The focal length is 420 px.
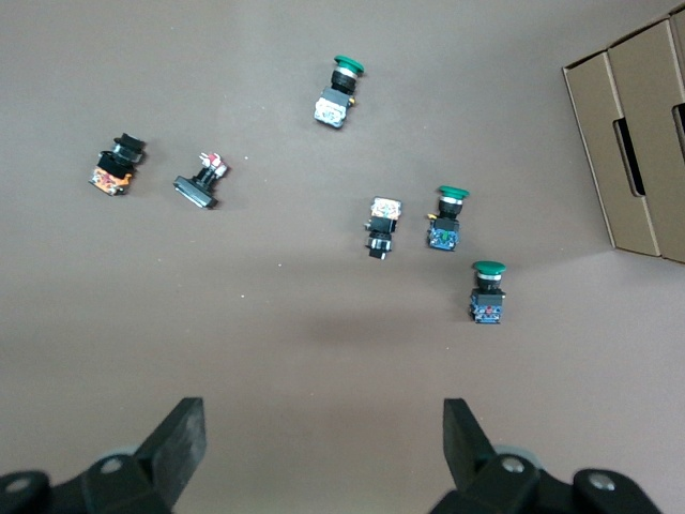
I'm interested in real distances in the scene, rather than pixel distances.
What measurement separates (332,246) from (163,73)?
0.997 feet

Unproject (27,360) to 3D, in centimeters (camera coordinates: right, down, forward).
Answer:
(-45.4, 14.5, 58.5)

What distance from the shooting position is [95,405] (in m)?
0.596

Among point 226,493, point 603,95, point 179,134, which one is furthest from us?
point 226,493

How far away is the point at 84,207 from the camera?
0.545 meters

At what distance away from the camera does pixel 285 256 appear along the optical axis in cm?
55.3

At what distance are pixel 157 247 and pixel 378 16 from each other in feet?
1.336

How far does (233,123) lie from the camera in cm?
52.3

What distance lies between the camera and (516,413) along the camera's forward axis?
0.586 metres

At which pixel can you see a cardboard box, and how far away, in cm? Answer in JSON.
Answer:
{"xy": [630, 150], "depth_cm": 44.3}

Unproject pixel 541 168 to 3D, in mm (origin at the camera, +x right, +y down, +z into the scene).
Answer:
(250, -115, 527)

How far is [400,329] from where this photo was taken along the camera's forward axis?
0.568 m

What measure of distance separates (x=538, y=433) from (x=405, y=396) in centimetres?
20.2

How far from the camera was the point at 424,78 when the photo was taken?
510mm

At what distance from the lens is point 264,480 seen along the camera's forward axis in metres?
0.613

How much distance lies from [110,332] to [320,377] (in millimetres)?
301

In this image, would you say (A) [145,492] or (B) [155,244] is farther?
(B) [155,244]

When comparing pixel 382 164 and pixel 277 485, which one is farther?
pixel 277 485
